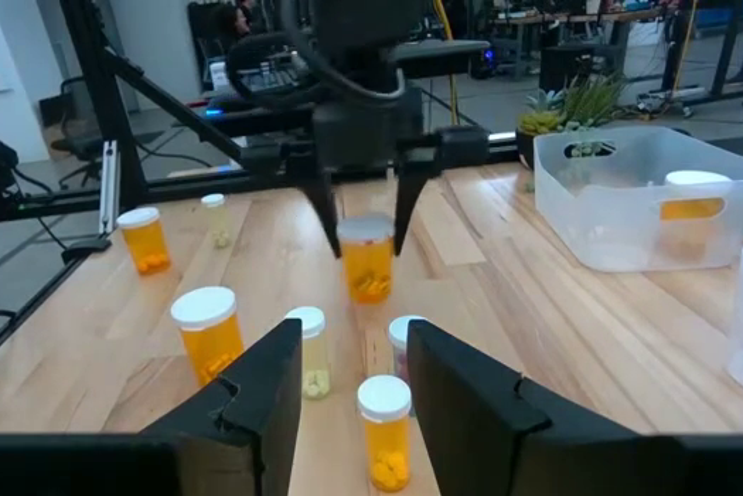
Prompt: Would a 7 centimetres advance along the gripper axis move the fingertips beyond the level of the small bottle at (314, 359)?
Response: no

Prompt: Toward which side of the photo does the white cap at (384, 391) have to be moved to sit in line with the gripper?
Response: left

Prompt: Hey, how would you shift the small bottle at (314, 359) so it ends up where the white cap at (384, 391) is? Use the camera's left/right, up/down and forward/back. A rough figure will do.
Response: right 4 centimetres; down 0 centimetres; back 7 centimetres

